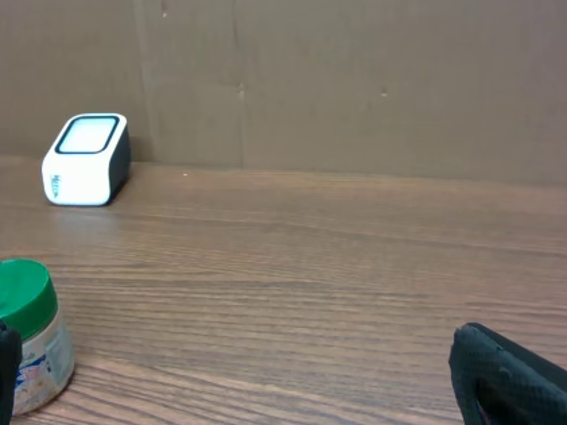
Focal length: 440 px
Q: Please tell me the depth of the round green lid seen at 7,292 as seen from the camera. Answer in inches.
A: ~10.9 in.
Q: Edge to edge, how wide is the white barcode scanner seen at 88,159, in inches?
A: ~4.4 in.
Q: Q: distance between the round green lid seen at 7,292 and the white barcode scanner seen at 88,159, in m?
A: ~0.289 m.
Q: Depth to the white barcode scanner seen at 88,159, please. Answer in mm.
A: ~546 mm.
